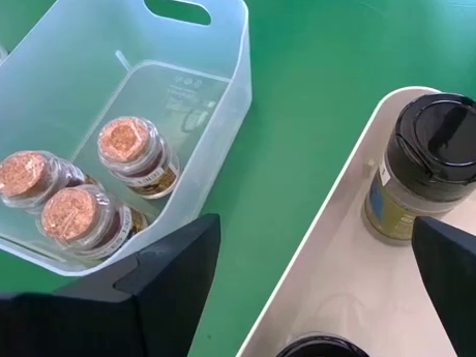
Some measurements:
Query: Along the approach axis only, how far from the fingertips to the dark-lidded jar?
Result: about 30 millimetres
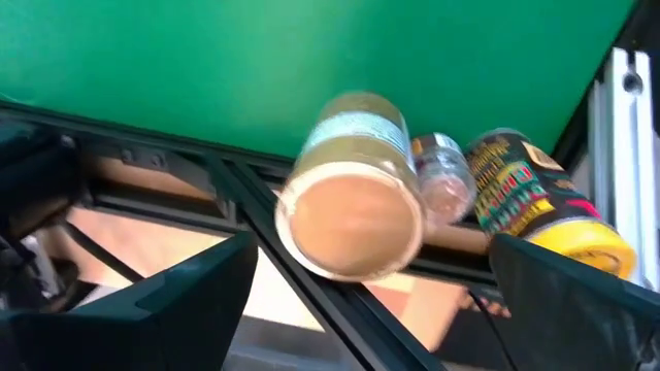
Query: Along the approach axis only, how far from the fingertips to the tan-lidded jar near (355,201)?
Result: about 22 millimetres
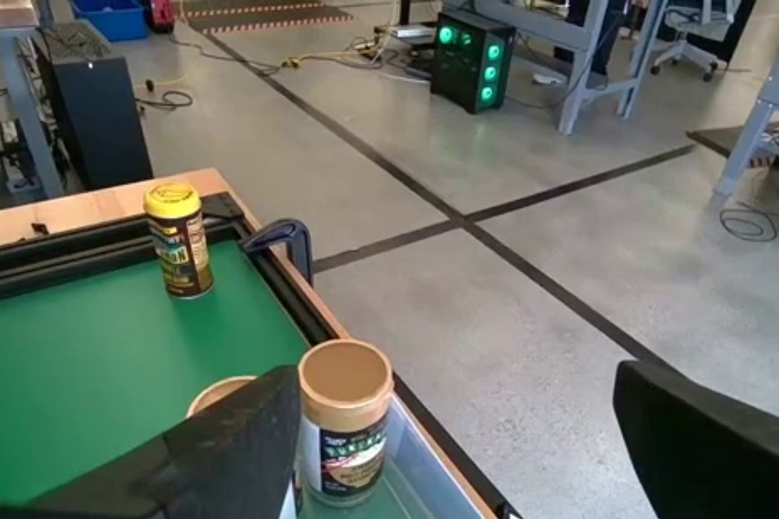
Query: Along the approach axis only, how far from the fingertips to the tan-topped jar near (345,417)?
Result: about 184 millimetres
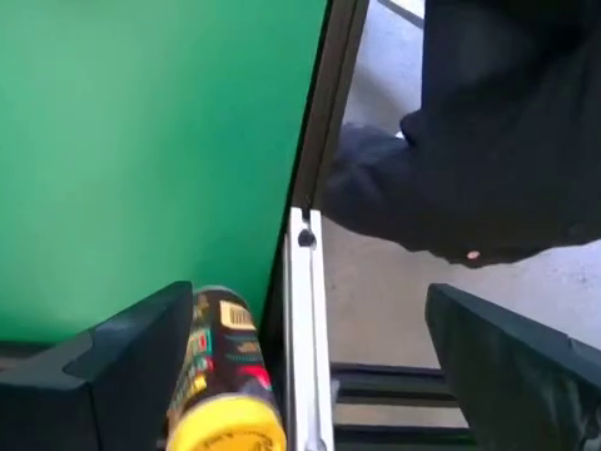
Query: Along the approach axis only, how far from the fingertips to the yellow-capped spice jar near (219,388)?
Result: about 41 millimetres
